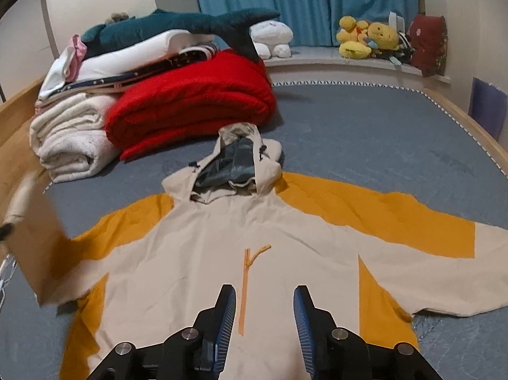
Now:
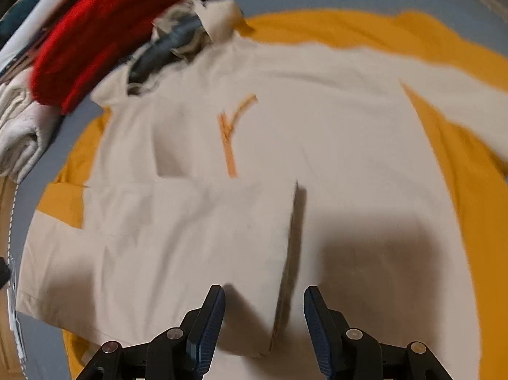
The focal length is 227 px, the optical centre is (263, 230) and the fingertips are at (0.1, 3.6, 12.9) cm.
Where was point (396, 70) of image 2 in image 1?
[359, 247]
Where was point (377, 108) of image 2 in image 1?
[335, 273]
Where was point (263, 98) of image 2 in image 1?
[274, 249]
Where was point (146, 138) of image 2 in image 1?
[194, 240]
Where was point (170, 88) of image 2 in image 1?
[219, 210]
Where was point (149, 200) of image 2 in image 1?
[185, 281]
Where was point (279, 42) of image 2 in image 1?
[297, 208]
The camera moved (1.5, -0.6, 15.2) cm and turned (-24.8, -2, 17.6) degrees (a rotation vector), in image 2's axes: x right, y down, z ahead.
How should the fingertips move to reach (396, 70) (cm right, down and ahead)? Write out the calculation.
Match in image 1: (359, 247)
Lens distortion: too large to triangulate
Estimated depth ≈ 14.9 cm
Right of the camera ≈ 12.9 cm
Down from the camera ≈ -15.5 cm
Offset = (right, down, depth) - fingertips = (12.9, -15.5, 14.9) - (0.1, 3.6, 12.9) = (12.8, -19.1, 2.0) cm
Would the fingertips close on that exact spot? no
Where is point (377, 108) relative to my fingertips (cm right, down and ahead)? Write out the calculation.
Match in image 1: (335, 273)
Lens distortion: too large to triangulate
Estimated depth ≈ 14.9 cm
Right of the camera ≈ 9.5 cm
Down from the camera ≈ -10.1 cm
Offset = (right, down, depth) - fingertips = (9.5, -10.1, 14.9) - (0.1, 3.6, 12.9) = (9.4, -13.7, 2.0) cm
Would the fingertips close on that exact spot? no
